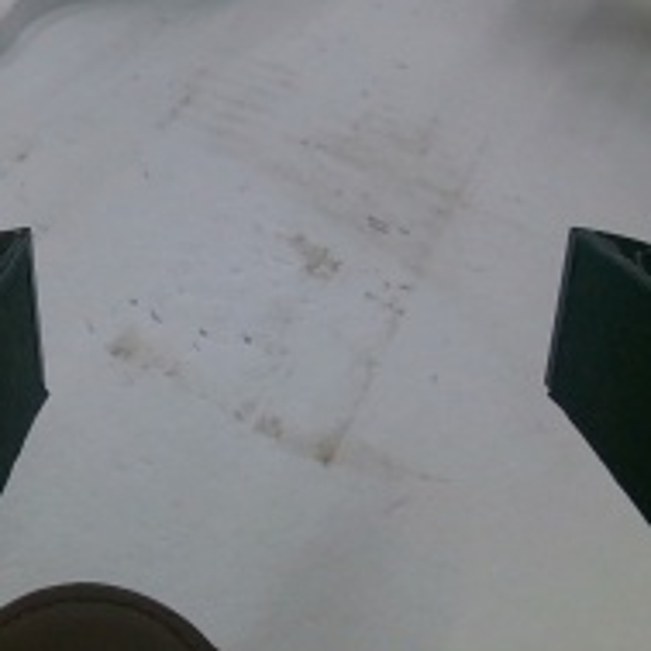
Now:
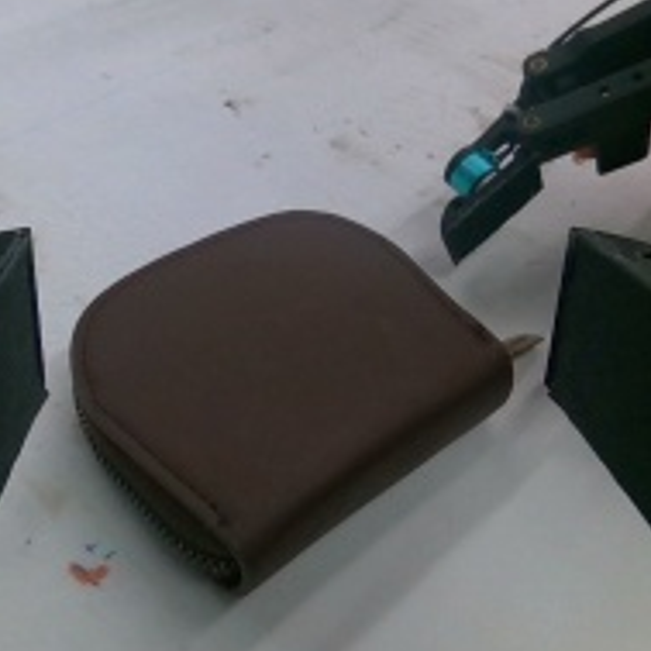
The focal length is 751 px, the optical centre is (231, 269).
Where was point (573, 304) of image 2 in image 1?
on the gripper
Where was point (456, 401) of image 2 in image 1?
out of view
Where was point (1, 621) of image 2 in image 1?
out of view
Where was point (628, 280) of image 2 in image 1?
on the gripper
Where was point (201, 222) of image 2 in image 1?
out of view
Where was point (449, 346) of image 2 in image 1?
out of view
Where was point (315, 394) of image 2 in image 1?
out of view
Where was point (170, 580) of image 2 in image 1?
out of view
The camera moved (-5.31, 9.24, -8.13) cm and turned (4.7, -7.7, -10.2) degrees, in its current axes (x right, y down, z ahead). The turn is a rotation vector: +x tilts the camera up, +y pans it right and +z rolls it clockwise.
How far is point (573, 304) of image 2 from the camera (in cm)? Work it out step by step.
In image 1: it moves with the camera, so can't triangulate
Depth by eye ≈ 10.6 cm
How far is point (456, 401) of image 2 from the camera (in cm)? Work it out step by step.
In image 1: out of view, so can't triangulate
Depth by eye ≈ 19.4 cm
